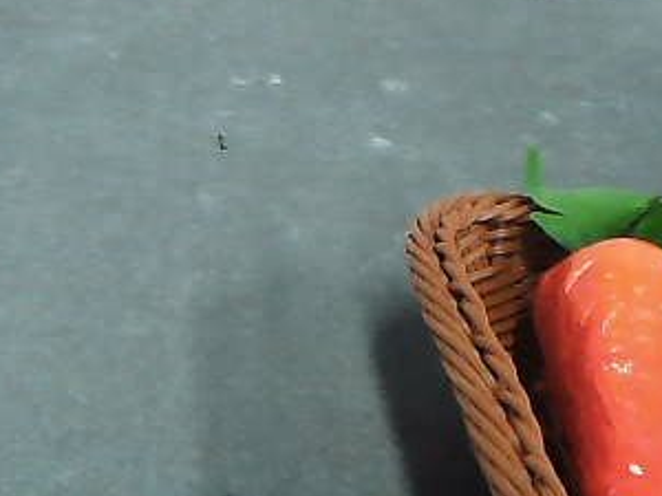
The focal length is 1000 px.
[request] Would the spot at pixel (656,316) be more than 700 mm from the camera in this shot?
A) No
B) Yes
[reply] A)
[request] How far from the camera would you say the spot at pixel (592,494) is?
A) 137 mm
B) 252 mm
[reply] B)
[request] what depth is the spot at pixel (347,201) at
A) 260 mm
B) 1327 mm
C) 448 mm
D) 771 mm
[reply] C)
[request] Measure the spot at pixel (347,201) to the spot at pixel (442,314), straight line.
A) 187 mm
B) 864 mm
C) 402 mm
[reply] A)
